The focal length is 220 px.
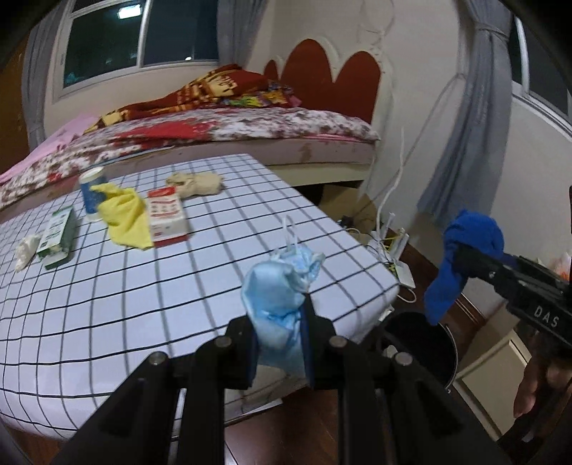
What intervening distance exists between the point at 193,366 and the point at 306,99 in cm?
156.4

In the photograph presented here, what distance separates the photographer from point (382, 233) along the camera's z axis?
3.419ft

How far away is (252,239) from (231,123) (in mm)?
512

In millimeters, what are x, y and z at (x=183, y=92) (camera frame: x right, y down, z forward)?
(-716, -1120, 1225)

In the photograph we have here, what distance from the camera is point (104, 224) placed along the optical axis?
0.941 feet

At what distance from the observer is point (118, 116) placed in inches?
34.20

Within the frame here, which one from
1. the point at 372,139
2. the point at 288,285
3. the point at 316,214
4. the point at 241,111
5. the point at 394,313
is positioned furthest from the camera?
the point at 241,111

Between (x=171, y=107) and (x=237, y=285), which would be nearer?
(x=237, y=285)

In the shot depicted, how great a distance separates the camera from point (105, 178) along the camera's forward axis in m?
0.29

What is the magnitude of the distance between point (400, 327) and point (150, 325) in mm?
565

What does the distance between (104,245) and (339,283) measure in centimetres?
32.9

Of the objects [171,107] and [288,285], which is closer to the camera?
[288,285]

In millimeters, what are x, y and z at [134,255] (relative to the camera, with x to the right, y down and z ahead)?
(-189, 16, 240)

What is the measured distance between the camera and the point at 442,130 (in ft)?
2.10

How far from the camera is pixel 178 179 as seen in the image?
0.34m

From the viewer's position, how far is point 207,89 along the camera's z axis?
1.12 m

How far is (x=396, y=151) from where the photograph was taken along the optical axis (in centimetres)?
89.0

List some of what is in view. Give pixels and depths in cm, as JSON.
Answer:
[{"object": "black bin", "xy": [422, 343], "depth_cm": 46.2}]
